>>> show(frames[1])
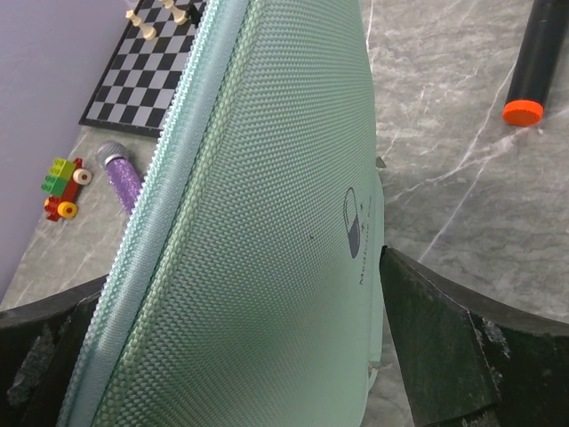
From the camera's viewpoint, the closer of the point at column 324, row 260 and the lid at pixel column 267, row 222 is the lid at pixel column 267, row 222.
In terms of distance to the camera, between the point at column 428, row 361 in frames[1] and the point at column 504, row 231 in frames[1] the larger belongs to the point at column 504, row 231 in frames[1].
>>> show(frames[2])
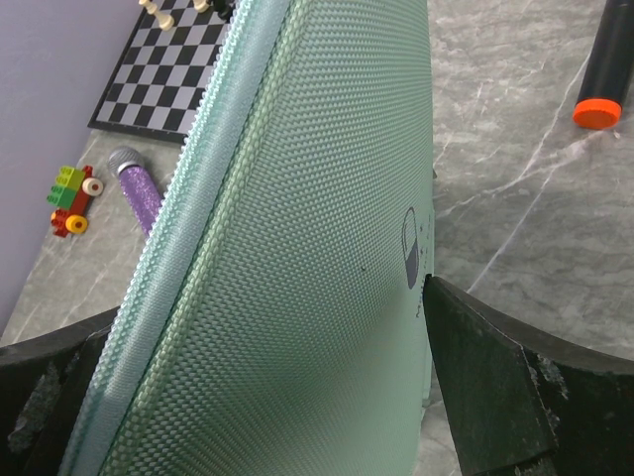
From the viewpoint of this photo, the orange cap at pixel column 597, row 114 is 31.1 cm away.
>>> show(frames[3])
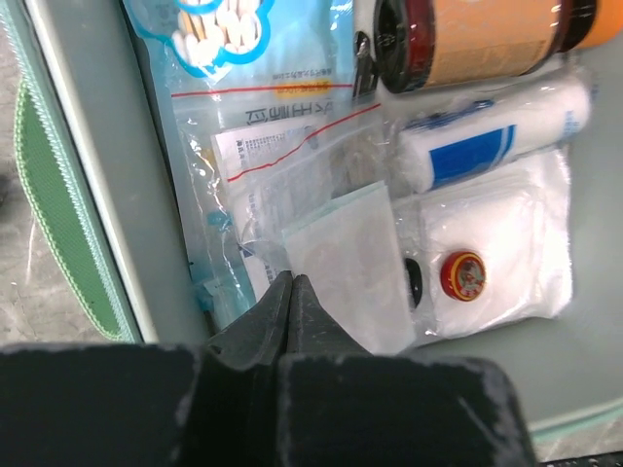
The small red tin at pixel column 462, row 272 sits 19.5 cm from the camera.
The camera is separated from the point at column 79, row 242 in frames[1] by 58.7 cm.
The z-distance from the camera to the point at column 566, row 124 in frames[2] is 34.1 cm.
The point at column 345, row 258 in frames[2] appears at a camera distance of 9.5 cm.
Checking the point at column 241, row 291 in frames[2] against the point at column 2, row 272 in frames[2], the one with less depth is the point at column 241, row 291 in frames[2].
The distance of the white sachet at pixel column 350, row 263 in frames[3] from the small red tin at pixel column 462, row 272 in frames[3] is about 6.6 cm.
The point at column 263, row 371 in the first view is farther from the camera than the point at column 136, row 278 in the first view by 2.7 cm.
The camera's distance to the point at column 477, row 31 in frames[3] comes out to 14.2 cm.
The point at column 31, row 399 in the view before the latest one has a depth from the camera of 6.5 cm.
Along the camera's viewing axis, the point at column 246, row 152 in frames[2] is 6.8 cm out.
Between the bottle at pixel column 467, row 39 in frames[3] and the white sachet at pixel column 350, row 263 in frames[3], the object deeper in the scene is the white sachet.
